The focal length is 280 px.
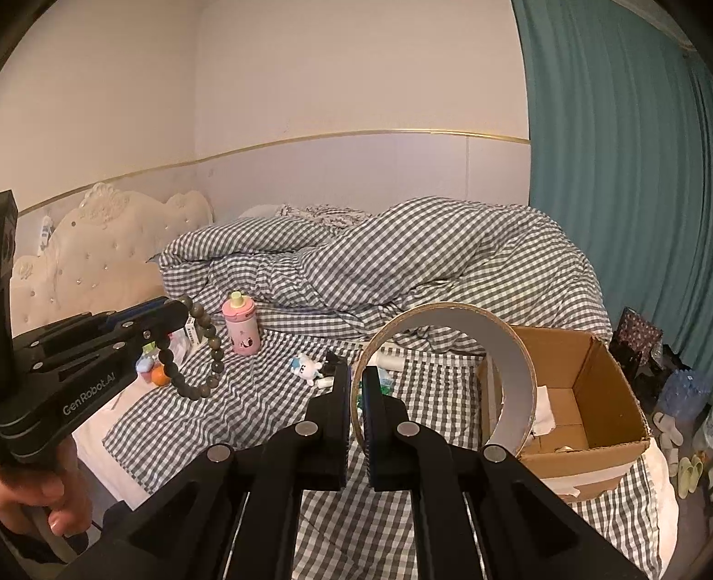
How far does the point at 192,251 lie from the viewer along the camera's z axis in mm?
737

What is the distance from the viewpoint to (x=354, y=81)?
3.880ft

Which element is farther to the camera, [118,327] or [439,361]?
[439,361]

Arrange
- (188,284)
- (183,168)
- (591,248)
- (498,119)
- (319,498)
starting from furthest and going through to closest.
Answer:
(183,168) > (591,248) > (498,119) > (188,284) > (319,498)

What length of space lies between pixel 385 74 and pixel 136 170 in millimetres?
1500

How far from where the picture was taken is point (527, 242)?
0.589 metres

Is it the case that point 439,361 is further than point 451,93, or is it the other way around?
point 451,93

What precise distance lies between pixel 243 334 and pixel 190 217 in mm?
1324

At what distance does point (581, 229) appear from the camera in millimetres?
1175

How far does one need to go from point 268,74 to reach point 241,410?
172.3cm

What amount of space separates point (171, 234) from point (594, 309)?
6.405ft

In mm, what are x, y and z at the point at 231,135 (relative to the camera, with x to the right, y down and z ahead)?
(-792, -998, 1490)

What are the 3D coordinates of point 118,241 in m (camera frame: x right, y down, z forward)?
(-1.209, -0.261, 1.048)

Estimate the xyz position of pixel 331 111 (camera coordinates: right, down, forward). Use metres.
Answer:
(-0.132, -0.949, 1.289)

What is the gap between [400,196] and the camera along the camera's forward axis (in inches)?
54.52

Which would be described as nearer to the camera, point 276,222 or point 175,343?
point 175,343

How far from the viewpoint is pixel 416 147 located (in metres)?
1.254

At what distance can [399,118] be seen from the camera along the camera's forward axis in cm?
121.5

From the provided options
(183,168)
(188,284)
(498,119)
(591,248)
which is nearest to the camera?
(188,284)

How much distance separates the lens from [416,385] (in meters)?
0.544

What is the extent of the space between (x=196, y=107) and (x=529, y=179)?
2138 mm

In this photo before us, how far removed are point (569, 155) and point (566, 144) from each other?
0.058 meters

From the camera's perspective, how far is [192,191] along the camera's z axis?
1607 millimetres
